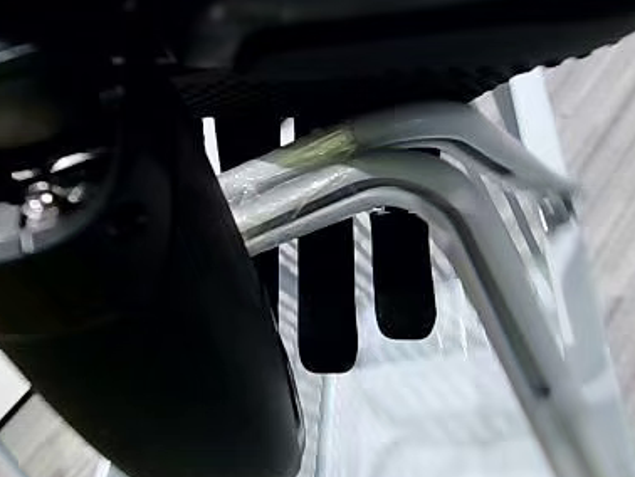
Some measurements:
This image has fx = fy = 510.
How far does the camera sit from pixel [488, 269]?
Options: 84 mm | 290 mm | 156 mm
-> 84 mm
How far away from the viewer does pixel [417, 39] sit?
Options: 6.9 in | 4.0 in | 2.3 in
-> 2.3 in
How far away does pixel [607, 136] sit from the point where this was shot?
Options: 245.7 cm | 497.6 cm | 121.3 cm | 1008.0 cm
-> 121.3 cm
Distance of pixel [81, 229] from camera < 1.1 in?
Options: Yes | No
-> No
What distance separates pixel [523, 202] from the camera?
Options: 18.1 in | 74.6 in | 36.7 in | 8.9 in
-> 8.9 in
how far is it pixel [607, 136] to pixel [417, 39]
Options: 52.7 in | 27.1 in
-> 52.7 in
